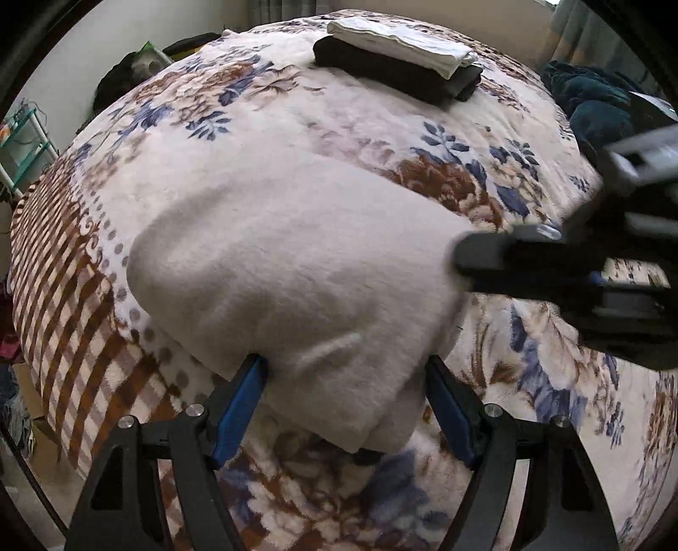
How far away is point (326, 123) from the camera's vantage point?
25.3 centimetres

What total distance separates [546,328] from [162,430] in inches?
10.92

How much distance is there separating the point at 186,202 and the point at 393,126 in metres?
0.256

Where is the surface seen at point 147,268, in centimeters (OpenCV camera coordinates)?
(-10.6, -0.9, 10.8)

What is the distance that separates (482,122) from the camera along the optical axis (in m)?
0.322

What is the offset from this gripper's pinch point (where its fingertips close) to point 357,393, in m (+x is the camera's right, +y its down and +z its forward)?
(0.005, 0.010, -0.030)

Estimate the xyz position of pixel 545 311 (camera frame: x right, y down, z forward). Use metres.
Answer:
(0.190, 0.025, 0.191)

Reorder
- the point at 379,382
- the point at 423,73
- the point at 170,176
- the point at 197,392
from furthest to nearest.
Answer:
the point at 423,73
the point at 170,176
the point at 197,392
the point at 379,382

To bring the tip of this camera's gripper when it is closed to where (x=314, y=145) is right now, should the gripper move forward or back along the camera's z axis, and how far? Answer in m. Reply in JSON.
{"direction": "forward", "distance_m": 0.103}

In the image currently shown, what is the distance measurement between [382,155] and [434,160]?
0.062 m

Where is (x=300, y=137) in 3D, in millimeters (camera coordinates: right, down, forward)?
(-48, -156, 237)

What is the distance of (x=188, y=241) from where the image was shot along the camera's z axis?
0.369ft

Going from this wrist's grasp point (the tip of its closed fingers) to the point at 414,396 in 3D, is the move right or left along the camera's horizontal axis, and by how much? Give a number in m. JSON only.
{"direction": "right", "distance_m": 0.032}

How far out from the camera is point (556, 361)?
0.172m

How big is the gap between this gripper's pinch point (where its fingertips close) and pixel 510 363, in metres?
0.138

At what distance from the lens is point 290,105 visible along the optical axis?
0.266 metres

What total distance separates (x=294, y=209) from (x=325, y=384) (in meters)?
0.082

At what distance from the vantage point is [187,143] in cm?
22.4

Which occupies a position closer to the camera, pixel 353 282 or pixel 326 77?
pixel 353 282

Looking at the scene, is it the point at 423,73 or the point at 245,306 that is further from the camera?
the point at 423,73

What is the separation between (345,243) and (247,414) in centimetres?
8.3

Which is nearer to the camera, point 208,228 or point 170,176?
point 208,228

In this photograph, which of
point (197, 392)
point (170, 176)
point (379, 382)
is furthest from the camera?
point (170, 176)

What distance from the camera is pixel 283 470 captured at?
125mm

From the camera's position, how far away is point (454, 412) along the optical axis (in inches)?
3.06

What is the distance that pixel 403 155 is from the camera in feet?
0.800

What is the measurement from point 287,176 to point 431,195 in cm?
14.7
